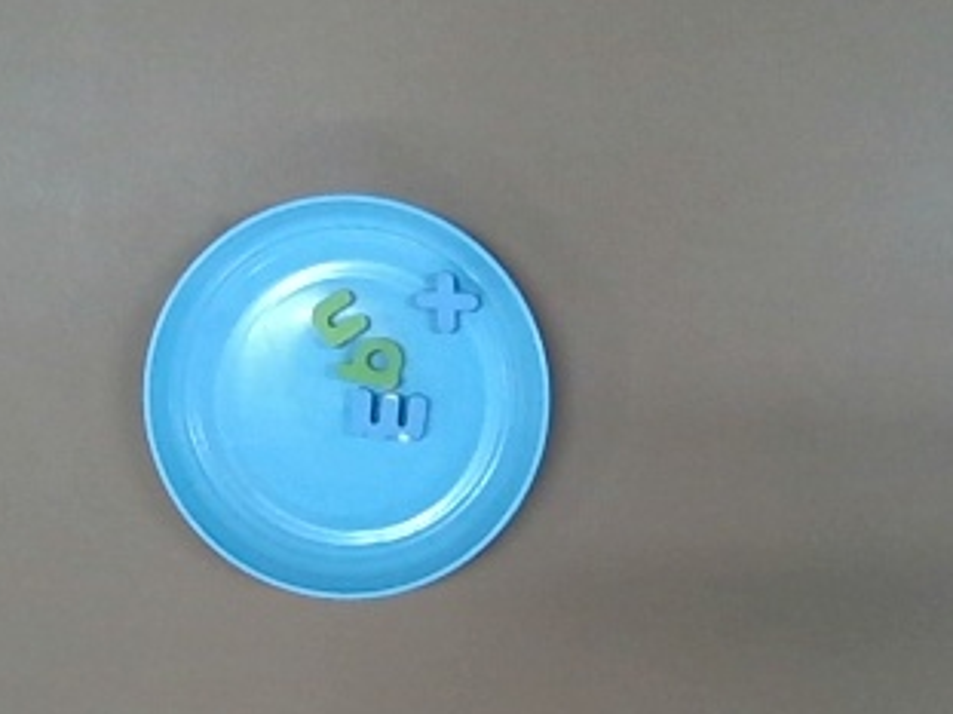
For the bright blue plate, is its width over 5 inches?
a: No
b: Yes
b
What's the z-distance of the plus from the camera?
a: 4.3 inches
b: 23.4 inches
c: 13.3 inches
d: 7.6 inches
b
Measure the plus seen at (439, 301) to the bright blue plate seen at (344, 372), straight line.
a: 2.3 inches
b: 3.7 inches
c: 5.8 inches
a
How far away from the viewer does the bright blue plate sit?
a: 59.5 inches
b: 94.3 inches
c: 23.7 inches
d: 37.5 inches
c
